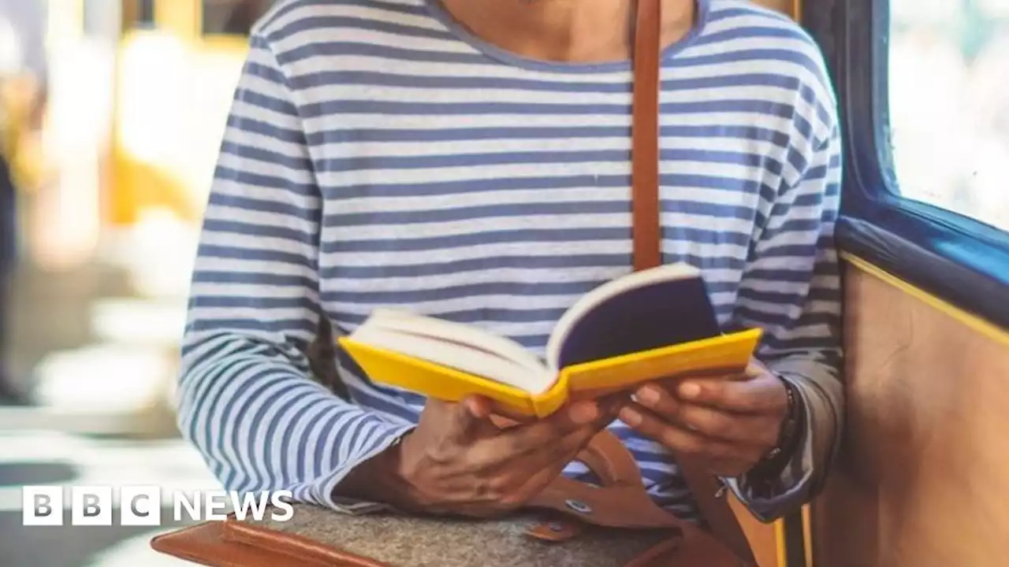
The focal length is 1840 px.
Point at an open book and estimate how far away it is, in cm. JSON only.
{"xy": [574, 349], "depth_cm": 123.0}
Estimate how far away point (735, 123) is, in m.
1.552
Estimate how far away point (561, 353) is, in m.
1.223
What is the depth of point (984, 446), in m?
1.359
